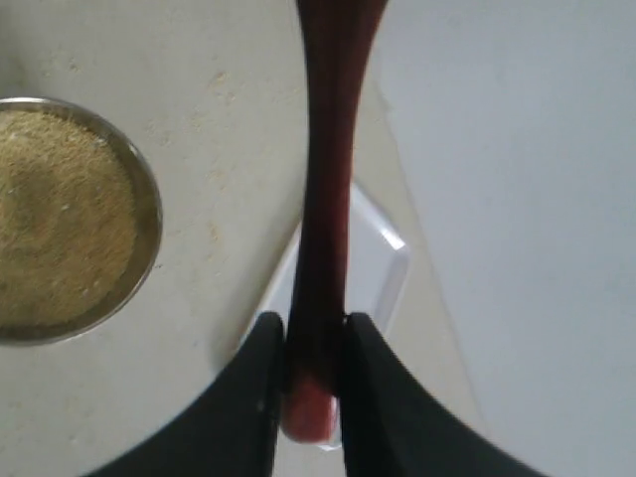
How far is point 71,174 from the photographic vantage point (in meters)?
0.304

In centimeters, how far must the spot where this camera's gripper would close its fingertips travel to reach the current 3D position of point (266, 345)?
2.6

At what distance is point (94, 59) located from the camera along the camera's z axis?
1.149 feet

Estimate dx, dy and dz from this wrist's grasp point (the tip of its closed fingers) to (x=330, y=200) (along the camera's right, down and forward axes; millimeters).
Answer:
(4, -36, -17)

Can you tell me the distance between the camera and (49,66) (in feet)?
1.077

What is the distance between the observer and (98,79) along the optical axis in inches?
13.87

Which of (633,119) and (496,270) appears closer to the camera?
(633,119)

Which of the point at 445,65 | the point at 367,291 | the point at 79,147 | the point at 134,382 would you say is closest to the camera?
the point at 79,147

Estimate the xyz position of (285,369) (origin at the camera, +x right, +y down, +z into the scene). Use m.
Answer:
(-0.007, 0.033, 0.107)

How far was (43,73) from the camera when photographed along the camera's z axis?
32.6cm

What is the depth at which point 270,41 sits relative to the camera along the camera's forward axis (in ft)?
1.542

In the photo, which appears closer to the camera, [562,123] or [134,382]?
[134,382]

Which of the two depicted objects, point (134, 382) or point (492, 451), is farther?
point (134, 382)

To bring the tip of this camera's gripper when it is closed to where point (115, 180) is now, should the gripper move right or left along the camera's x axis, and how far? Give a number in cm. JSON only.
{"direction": "left", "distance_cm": 12.9}

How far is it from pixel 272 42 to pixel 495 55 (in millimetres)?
218

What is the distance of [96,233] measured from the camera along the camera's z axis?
1.046 feet

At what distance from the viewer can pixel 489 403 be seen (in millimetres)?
771

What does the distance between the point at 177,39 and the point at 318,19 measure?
13.37 inches

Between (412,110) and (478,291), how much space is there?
261 millimetres

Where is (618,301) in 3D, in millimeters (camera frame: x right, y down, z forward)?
(324, 90, 530)

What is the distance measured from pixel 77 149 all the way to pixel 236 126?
0.539ft

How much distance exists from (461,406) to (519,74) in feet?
1.673

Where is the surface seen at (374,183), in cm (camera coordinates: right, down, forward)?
(7.0, -4.2, 59.2)

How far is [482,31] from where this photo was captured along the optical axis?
480mm

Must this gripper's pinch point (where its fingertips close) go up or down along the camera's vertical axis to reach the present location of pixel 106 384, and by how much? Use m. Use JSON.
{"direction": "down", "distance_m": 0.090}

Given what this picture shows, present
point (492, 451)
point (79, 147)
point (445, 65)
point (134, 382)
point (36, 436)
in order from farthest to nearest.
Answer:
point (445, 65) > point (134, 382) > point (36, 436) > point (79, 147) > point (492, 451)
